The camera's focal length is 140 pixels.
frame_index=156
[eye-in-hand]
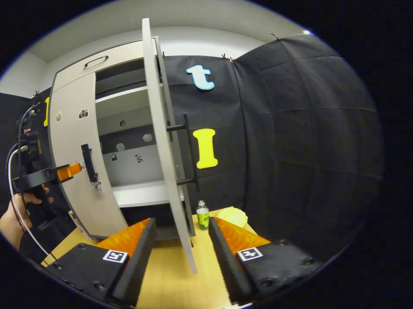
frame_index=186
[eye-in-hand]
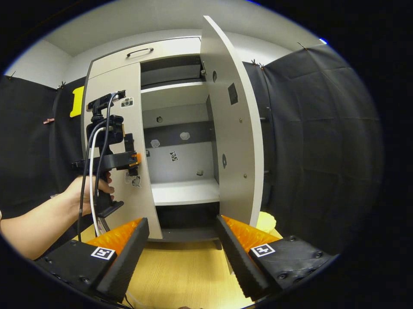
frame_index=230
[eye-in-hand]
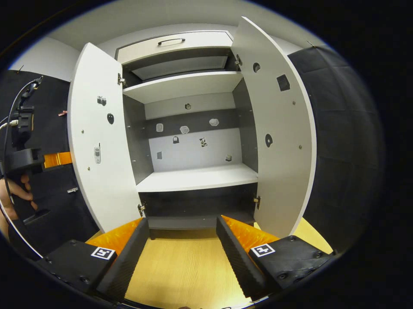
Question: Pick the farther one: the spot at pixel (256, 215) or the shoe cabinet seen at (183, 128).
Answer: the shoe cabinet seen at (183, 128)

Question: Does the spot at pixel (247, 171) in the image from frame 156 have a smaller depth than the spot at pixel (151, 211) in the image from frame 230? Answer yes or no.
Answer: no

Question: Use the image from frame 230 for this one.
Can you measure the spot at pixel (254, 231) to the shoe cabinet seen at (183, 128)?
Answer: 28.2 inches

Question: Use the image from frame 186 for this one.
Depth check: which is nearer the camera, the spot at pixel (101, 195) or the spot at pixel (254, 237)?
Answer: the spot at pixel (254, 237)

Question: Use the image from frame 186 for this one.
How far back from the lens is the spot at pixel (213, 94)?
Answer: 15.0 inches

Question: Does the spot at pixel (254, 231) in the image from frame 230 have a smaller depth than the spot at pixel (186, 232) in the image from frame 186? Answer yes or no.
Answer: yes

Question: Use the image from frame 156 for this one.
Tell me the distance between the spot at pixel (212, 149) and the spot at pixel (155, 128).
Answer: 30.6 inches

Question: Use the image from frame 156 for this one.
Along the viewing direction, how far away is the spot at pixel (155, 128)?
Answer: 6.4 inches

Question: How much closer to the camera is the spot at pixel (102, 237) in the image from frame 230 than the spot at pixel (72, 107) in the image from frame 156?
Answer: 8.5 inches

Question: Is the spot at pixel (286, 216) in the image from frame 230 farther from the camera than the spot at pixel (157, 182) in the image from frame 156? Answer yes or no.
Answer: no

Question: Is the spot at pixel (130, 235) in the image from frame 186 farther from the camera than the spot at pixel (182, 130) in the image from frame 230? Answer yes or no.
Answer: no

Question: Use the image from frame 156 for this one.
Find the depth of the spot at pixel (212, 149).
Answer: 36.7 inches

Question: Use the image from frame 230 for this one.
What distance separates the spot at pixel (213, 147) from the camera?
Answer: 30.7 inches

